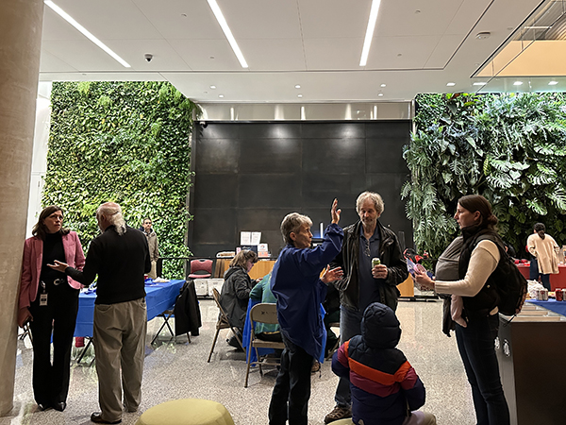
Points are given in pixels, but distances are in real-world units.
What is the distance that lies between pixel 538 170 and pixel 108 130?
11.3m

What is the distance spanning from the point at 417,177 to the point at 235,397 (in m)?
8.28

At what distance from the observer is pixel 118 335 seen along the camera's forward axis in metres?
3.08

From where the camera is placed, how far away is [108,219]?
10.3 feet

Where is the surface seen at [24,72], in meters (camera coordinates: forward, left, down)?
(3.28, 2.09, -1.13)

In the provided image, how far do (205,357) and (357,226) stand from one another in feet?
8.87

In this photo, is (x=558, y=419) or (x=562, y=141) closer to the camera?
(x=558, y=419)

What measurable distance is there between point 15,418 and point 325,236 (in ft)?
9.14

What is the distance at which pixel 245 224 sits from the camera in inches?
444

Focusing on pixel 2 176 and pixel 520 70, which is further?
pixel 520 70

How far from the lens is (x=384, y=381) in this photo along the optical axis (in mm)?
1938

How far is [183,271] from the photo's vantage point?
10953 mm

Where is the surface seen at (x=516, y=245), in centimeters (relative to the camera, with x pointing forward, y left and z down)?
(1037, -596, 83)

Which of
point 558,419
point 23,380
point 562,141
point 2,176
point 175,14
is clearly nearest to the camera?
point 558,419

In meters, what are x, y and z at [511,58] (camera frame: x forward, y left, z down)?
(7.95, -4.48, -3.02)

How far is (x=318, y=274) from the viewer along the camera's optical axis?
255 centimetres

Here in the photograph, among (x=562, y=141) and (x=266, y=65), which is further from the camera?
(x=562, y=141)

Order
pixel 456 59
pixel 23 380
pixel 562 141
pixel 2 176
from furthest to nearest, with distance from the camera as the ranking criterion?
pixel 562 141 → pixel 456 59 → pixel 23 380 → pixel 2 176

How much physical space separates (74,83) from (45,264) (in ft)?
32.3

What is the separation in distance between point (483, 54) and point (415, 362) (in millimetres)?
6169

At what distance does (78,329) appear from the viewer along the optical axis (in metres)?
4.17

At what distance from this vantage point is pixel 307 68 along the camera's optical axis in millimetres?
8531

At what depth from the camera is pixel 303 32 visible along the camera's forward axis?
269 inches
